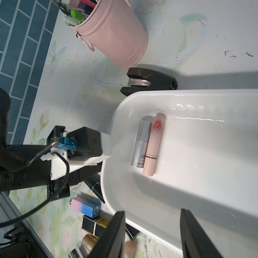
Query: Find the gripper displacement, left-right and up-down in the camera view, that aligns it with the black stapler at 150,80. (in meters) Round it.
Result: right by 0.00 and up by 0.05
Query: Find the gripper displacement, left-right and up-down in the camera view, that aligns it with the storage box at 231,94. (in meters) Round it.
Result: right by 0.09 and up by 0.05
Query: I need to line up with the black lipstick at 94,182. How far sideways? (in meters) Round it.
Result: left by 0.11
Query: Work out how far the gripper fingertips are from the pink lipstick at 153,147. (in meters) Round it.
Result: 0.15
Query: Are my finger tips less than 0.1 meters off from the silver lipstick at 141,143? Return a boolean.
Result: False
